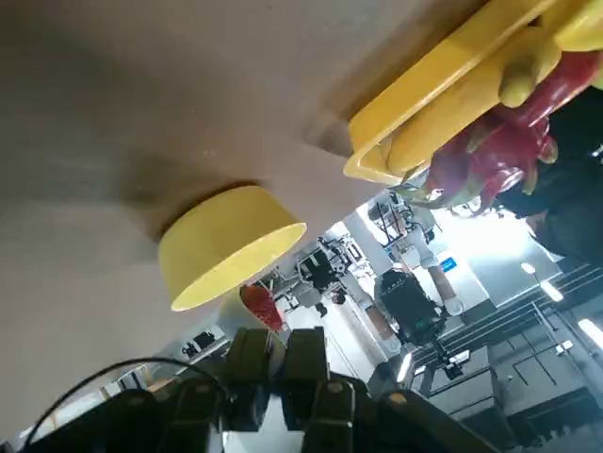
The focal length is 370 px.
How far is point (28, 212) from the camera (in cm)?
15.8
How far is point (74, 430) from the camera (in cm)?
8.5
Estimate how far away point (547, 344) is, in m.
5.62
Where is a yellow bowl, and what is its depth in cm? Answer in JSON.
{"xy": [224, 243], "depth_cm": 22.9}
